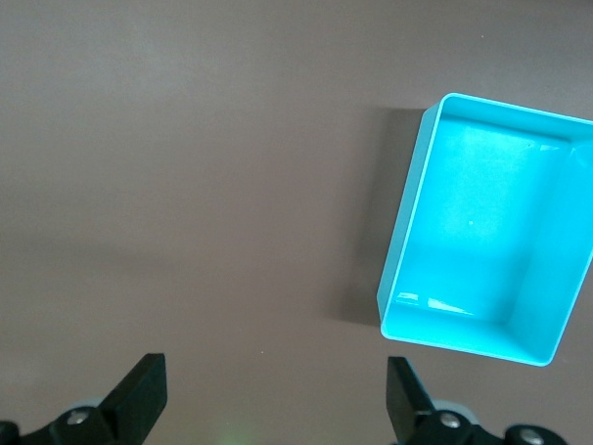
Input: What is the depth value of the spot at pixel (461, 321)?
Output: 58.6 cm.
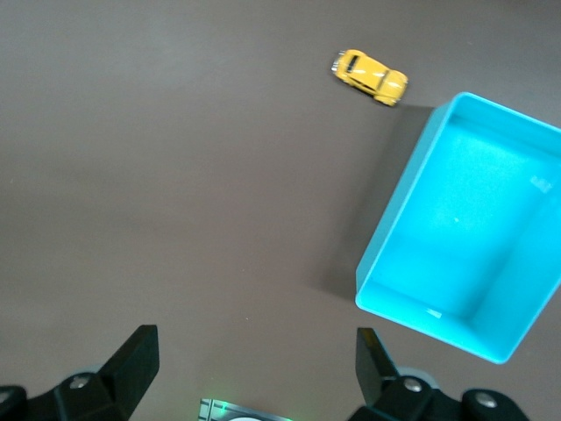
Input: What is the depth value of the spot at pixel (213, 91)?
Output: 54.4 cm.
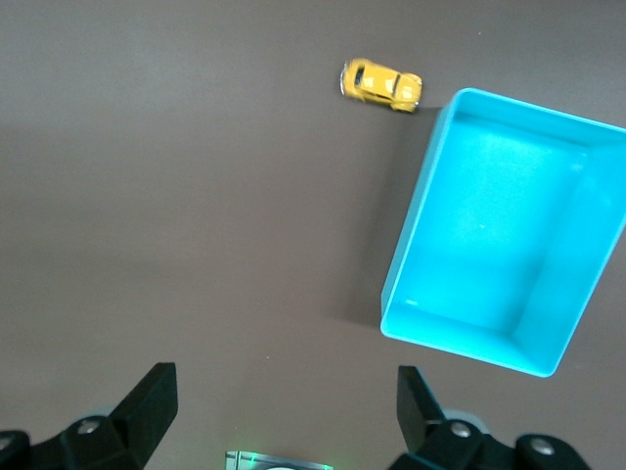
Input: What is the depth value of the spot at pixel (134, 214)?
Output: 59.4 cm.
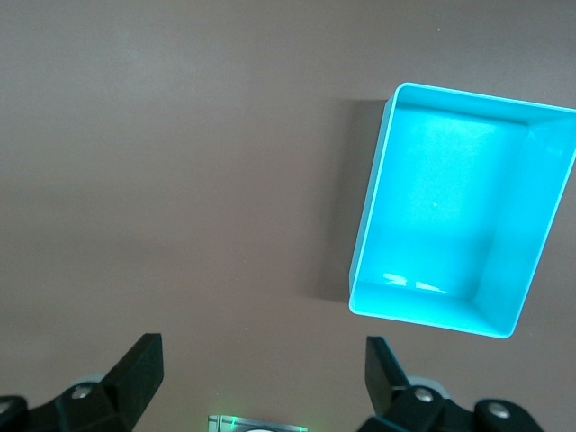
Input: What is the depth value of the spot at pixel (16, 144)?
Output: 58.0 cm.
